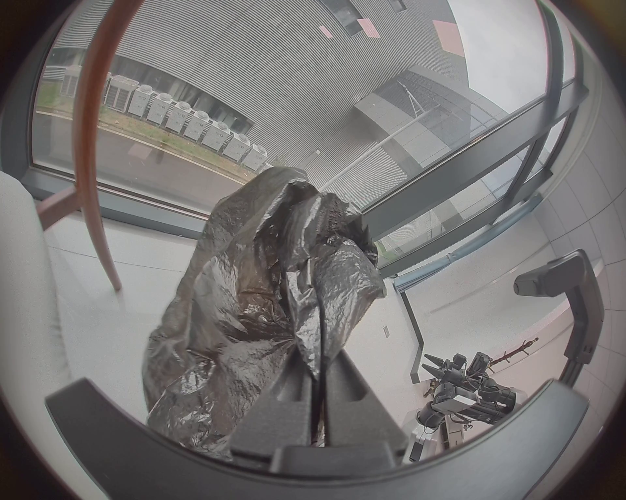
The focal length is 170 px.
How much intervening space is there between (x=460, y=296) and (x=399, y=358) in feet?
5.32

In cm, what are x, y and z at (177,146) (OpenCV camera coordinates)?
(-38.5, -29.6, 35.1)

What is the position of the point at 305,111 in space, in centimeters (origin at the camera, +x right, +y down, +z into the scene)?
(-2.0, -38.2, 38.4)

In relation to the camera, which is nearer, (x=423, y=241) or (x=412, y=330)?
(x=423, y=241)

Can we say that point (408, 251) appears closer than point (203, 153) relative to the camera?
No

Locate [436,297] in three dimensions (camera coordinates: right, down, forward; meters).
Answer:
(2.044, 0.781, 2.386)

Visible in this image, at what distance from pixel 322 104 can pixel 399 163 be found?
43.9 centimetres

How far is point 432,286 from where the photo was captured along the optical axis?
244.5cm

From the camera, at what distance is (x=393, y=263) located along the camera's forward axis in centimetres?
210.7

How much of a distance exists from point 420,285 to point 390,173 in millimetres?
2586

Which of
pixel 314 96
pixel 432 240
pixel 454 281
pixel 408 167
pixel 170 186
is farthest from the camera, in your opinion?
pixel 454 281

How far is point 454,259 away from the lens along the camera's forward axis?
7.095ft

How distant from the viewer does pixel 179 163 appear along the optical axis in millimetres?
399

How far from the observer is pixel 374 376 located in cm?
102.2

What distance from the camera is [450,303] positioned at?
87.24 inches

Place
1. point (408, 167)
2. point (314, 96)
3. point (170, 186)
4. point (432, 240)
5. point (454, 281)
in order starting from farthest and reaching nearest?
point (454, 281), point (432, 240), point (408, 167), point (170, 186), point (314, 96)

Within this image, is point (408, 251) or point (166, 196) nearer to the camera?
point (166, 196)

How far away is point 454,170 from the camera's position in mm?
617

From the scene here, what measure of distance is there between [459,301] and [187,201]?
3.40 meters

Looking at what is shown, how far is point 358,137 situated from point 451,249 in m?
2.70

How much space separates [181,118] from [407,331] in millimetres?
2931

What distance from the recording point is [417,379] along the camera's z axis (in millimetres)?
1477

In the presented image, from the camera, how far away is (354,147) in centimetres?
53.1
